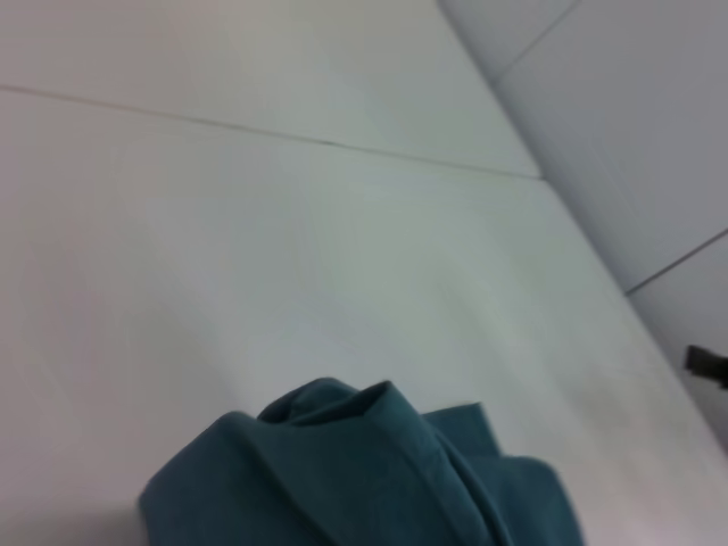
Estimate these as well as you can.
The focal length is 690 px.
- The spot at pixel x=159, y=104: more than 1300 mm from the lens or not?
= no
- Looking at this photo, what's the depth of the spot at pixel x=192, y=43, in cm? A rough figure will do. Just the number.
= 61
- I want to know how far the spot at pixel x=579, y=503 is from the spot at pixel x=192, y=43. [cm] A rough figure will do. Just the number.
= 52
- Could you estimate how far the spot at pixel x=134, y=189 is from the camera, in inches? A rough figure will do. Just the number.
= 18
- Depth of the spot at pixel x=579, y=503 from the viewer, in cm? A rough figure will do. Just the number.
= 60
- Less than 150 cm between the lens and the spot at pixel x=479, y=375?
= yes
